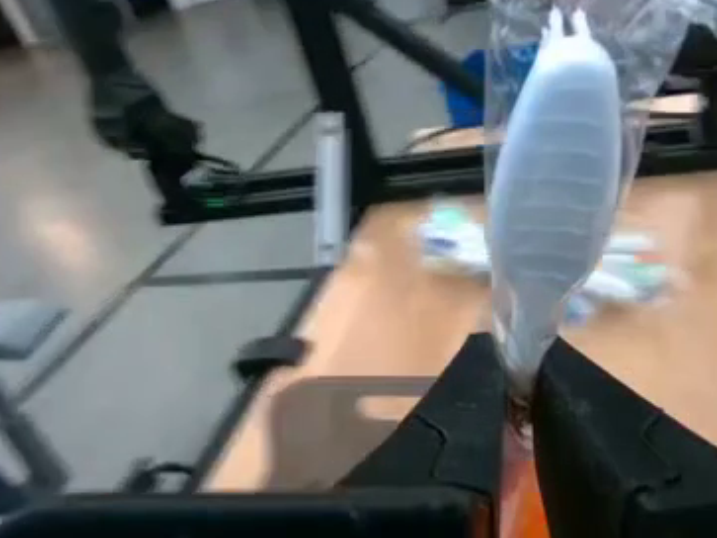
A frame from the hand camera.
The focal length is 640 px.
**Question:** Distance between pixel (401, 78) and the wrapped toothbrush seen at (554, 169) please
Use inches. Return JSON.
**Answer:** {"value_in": 141.4}

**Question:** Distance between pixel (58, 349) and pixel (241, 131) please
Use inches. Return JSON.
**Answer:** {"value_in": 67.7}

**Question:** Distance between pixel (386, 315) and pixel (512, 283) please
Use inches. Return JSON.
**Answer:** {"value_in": 16.8}

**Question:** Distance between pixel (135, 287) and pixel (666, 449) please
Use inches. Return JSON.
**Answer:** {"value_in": 102.8}

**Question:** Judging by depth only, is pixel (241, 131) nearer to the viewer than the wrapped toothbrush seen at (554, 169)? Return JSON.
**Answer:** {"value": false}

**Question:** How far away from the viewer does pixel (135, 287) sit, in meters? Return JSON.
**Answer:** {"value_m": 2.528}

